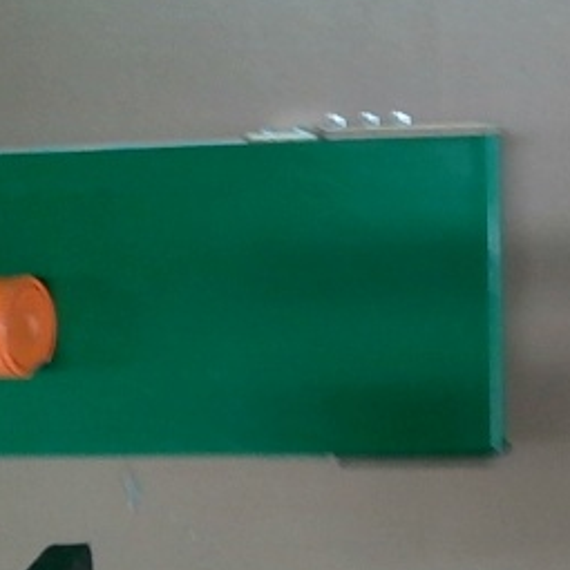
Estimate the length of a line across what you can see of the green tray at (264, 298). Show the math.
Physical size: about 14.4 cm
Edge pixels: (92, 150), (98, 451)
Size in pixels = sqrt((98 - 92)^2 + (451 - 150)^2) = 301 px
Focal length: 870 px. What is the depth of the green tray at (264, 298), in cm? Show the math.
Depth = focal length * physical size / size in pixels = 870 * 14.4 / 301 = 41.6 cm
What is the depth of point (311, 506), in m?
0.492
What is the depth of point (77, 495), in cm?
50.0
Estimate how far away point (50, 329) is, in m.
0.397
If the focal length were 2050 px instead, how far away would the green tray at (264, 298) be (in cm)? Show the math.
Depth = focal length * physical size / size in pixels = 2050 * 14.4 / 301 = 98.1 cm
